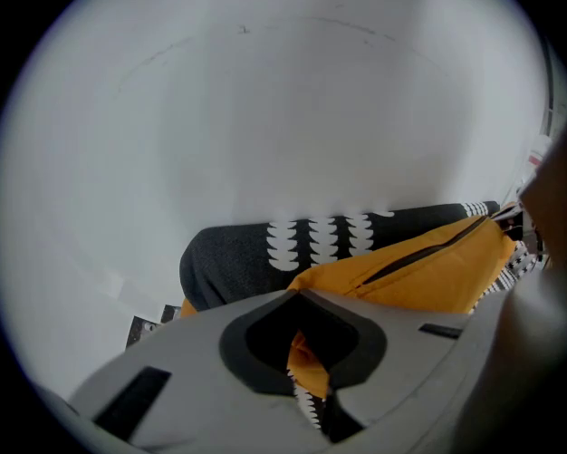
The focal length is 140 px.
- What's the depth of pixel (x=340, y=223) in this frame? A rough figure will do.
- 21 cm
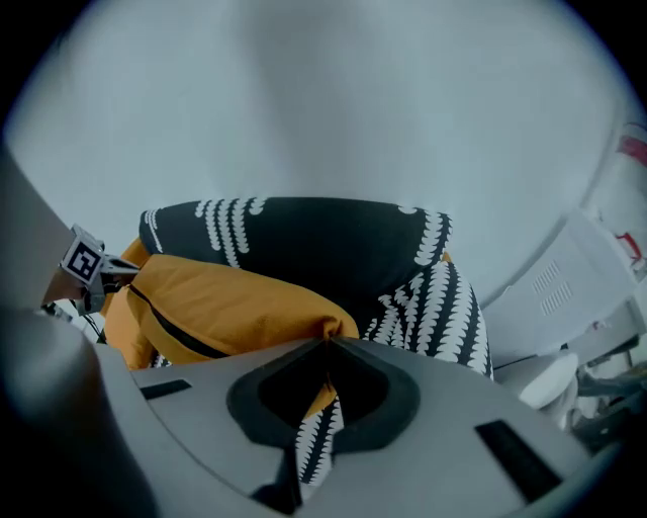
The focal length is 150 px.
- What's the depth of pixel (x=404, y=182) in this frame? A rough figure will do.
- 30 cm
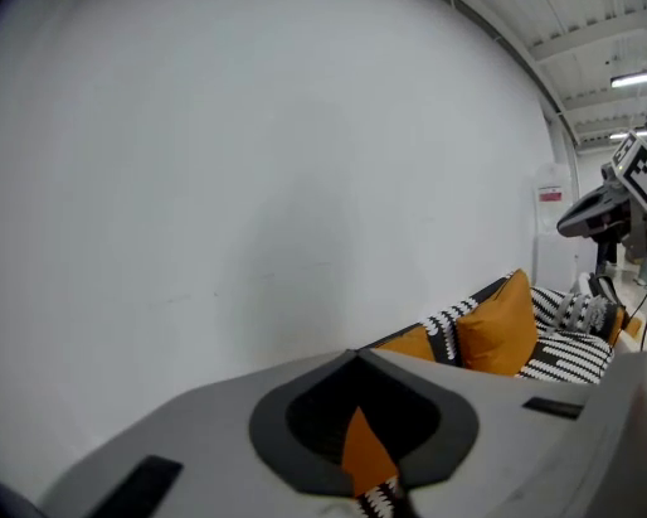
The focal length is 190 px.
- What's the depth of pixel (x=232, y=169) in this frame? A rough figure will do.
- 40 cm
